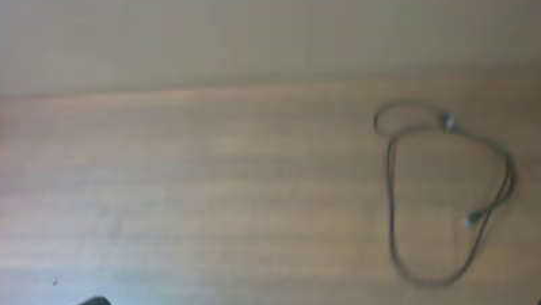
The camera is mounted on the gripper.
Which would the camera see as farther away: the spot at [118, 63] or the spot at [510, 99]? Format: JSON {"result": "spot at [118, 63]"}
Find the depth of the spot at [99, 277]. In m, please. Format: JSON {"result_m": 0.567}
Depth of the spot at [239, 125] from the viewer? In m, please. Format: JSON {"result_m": 0.728}
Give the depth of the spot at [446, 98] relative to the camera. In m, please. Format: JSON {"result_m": 0.665}
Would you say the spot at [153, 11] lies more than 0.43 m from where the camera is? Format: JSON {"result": true}
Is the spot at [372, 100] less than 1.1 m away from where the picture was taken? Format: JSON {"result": true}
